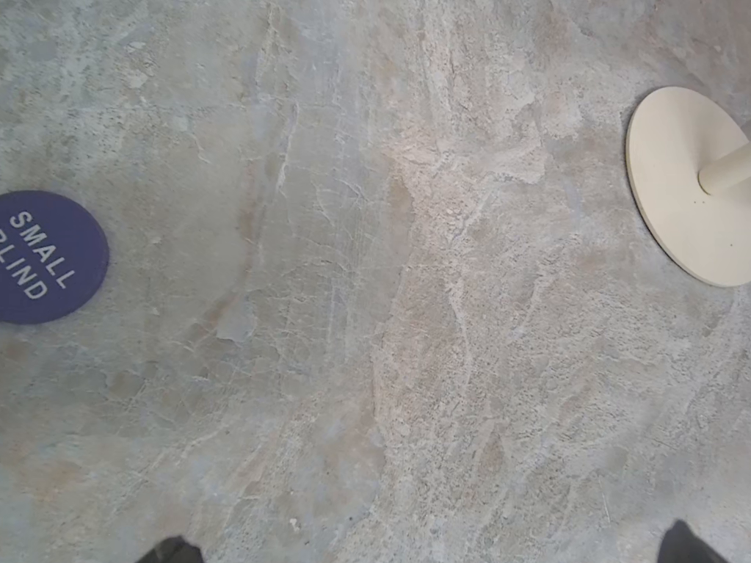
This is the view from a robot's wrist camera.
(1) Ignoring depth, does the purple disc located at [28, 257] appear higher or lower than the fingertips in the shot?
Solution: higher
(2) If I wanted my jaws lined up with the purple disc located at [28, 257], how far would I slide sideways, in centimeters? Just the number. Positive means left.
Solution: 14.8
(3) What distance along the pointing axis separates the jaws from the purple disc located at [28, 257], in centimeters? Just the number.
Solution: 10.0
